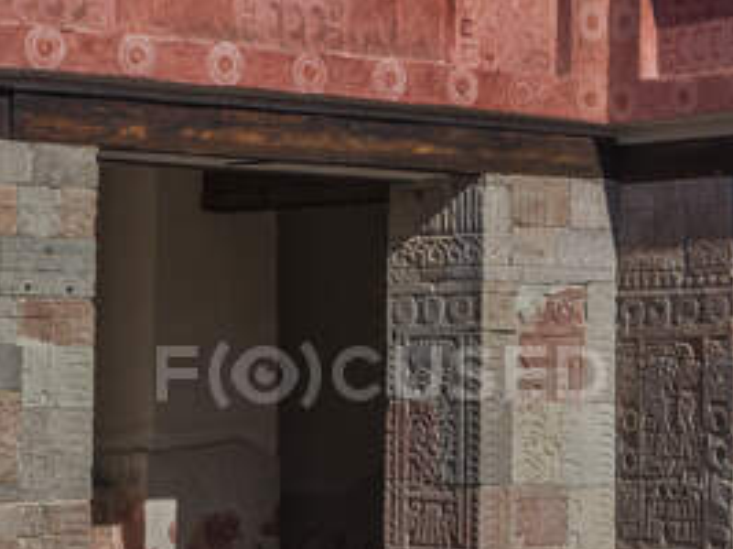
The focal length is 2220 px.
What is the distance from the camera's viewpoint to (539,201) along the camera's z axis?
25.7 feet

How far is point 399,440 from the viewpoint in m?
7.91

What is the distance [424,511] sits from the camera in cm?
783

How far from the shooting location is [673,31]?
26.0ft

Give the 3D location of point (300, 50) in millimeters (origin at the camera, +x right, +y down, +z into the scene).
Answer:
(-219, -745, 7383)

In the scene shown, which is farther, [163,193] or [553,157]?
[163,193]

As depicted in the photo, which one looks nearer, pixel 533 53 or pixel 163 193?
pixel 533 53

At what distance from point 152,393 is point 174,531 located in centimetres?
64

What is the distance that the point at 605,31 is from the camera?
8.01 metres

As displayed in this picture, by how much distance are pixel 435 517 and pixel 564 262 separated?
101 cm

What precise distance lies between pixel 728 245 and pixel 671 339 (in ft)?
1.32

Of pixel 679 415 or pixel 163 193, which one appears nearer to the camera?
pixel 679 415

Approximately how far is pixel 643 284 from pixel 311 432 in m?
3.56

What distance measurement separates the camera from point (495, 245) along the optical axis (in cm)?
772

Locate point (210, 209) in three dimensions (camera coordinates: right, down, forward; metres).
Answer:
(-0.72, -0.30, 10.26)

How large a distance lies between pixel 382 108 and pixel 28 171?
1351 millimetres

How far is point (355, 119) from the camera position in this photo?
7.51 meters

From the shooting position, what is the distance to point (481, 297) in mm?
7670

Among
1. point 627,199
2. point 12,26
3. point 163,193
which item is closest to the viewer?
point 12,26

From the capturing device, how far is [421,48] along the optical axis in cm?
765

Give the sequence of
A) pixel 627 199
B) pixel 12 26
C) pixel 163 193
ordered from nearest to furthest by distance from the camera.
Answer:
pixel 12 26
pixel 627 199
pixel 163 193

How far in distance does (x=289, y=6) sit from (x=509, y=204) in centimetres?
106

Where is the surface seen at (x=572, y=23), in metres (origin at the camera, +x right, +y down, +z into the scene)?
(0.74, -0.90, 7.93)
